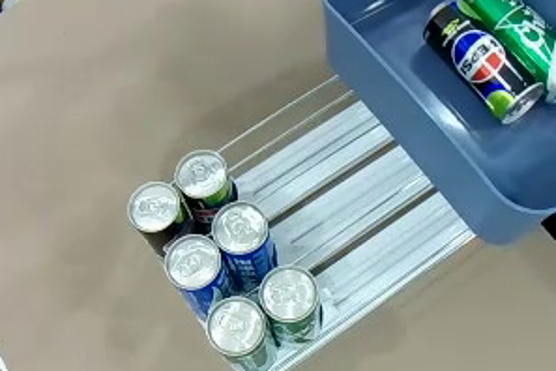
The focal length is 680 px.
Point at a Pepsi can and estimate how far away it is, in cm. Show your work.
Pixel: (453, 36)
Endpoints: (433, 15), (527, 109)
Span in the image = sqrt((527 - 433)^2 + (109 - 15)^2) = 133 px
Physical span ≈ 11.8 cm
Distance from the camera = focal length * physical span / span in the image = 680 * 11.8 / 133 = 60.3 cm
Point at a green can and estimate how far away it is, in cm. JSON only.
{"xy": [521, 29], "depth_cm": 57.0}
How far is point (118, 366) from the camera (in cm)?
69.8
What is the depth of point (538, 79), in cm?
56.6
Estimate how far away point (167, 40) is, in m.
0.835
